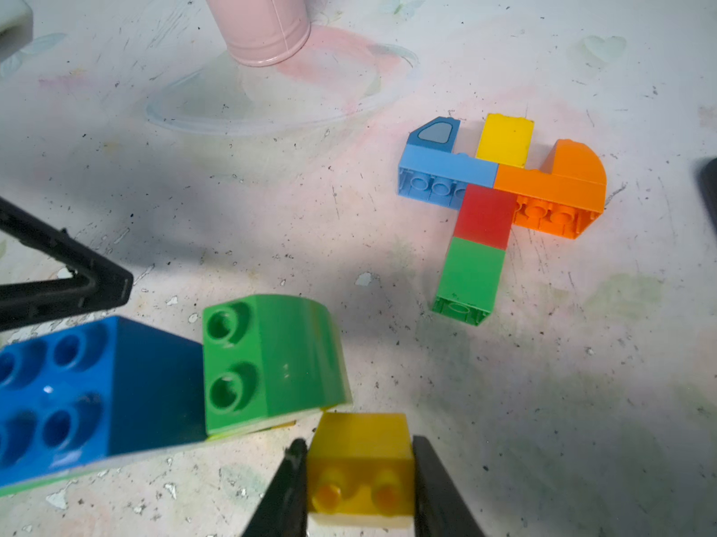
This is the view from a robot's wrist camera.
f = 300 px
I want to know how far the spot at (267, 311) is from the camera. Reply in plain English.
About 82 millimetres.
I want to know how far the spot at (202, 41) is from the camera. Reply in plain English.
About 354 millimetres.
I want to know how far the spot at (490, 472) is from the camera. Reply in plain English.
About 169 millimetres.
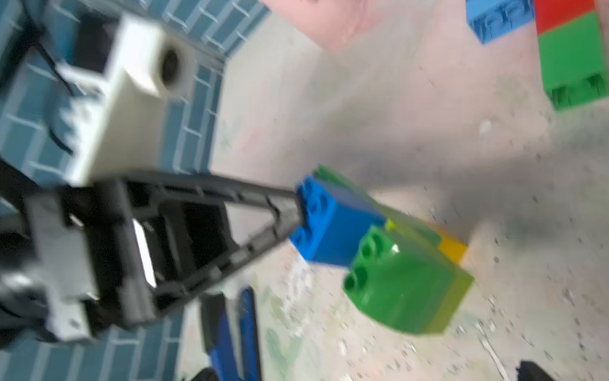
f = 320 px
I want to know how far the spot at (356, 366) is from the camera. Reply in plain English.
About 284 millimetres.
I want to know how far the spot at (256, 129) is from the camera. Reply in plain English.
About 593 millimetres.
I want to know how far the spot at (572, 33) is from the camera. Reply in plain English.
About 173 millimetres.
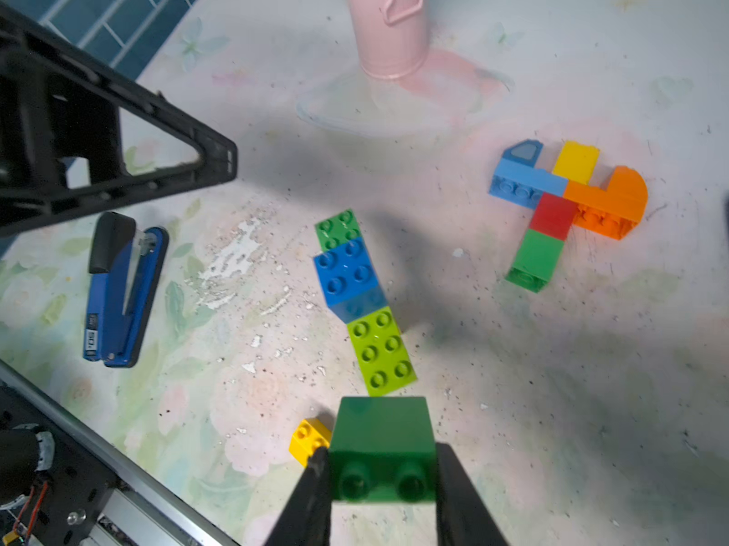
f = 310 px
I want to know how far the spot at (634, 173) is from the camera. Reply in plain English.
About 272 millimetres.
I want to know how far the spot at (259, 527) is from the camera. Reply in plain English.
About 262 millimetres.
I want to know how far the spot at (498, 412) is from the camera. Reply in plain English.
About 255 millimetres.
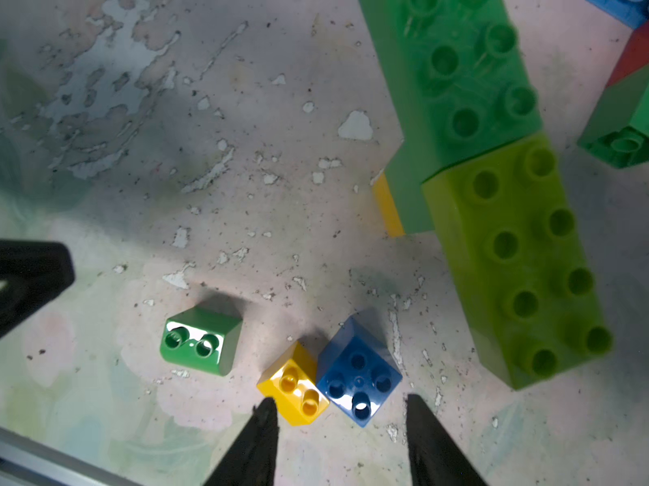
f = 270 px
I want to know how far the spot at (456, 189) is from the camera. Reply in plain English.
About 75 millimetres.
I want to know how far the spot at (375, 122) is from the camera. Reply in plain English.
About 175 millimetres.
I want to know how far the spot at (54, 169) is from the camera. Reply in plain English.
About 178 millimetres.
